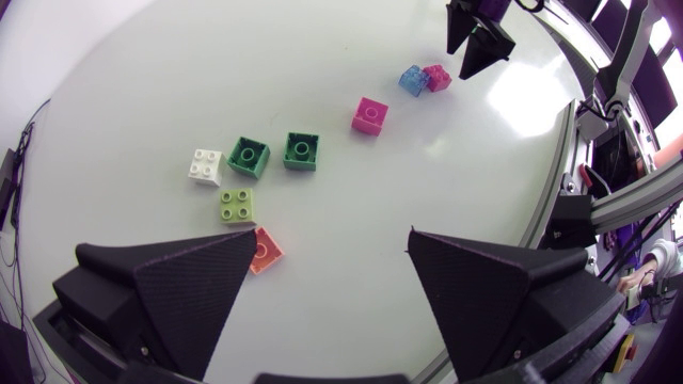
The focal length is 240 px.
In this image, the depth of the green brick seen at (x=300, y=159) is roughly twenty-three centimetres.
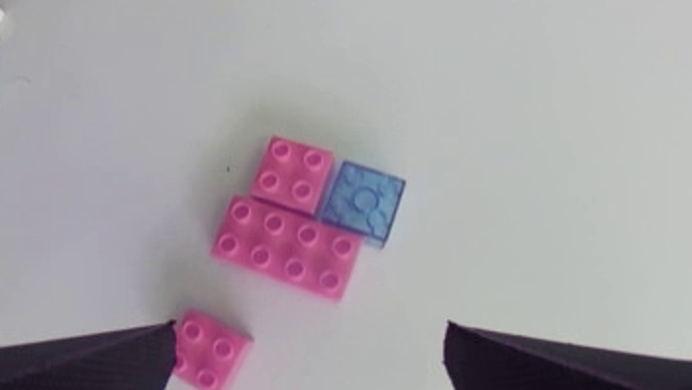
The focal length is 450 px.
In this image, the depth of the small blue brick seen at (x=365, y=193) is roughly twenty centimetres.
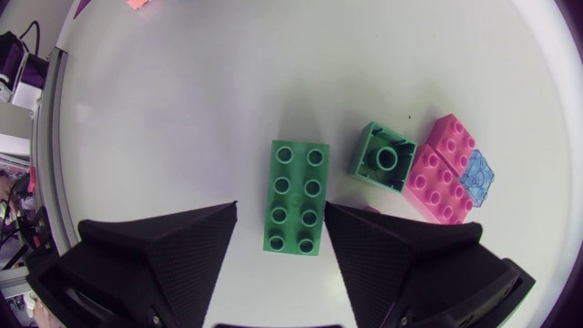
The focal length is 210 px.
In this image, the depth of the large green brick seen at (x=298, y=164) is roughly eleven centimetres.
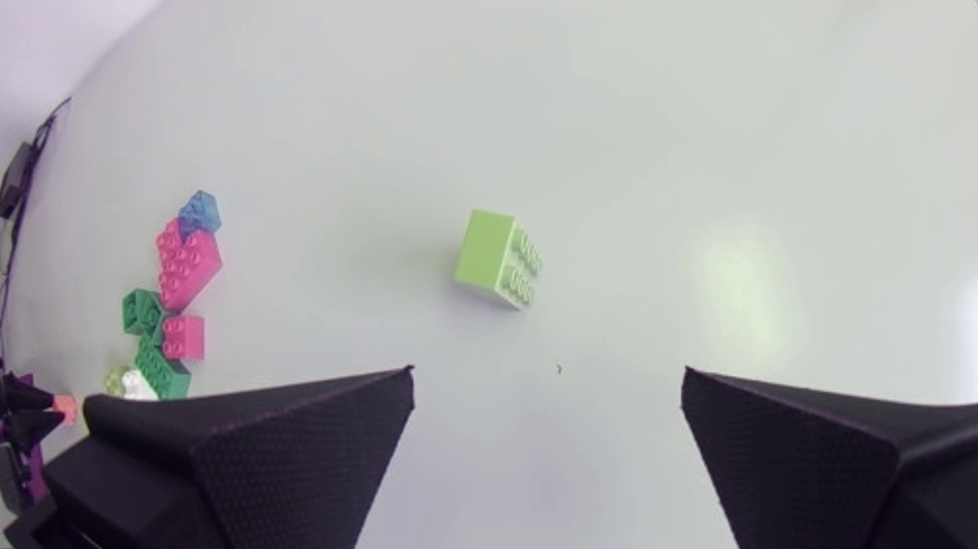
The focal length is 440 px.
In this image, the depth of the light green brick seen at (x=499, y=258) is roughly seventeen centimetres.
